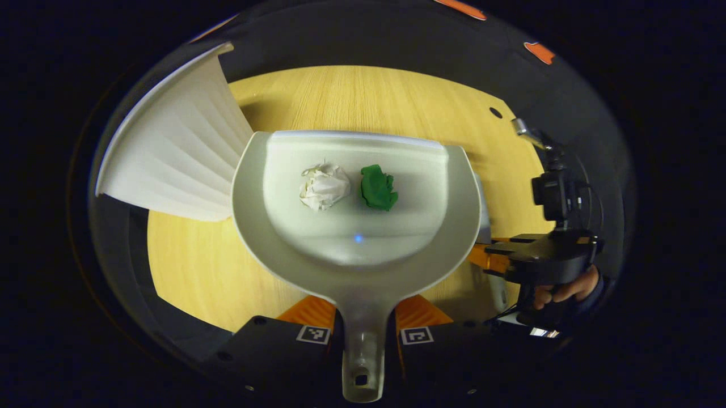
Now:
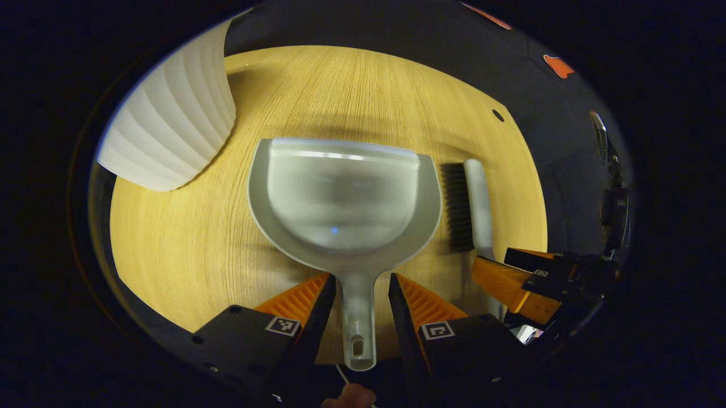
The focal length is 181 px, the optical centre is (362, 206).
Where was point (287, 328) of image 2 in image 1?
on the gripper
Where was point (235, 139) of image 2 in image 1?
hidden
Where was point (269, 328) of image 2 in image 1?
on the gripper
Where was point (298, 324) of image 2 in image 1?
on the gripper
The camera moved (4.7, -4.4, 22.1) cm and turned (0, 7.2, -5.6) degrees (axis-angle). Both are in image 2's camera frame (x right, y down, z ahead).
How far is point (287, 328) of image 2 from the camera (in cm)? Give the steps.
Match in image 1: it moves with the camera, so can't triangulate
Depth by eye ≈ 6.3 cm
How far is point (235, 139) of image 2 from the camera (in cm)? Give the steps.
Match in image 1: hidden, so can't triangulate
Depth by eye ≈ 17.5 cm
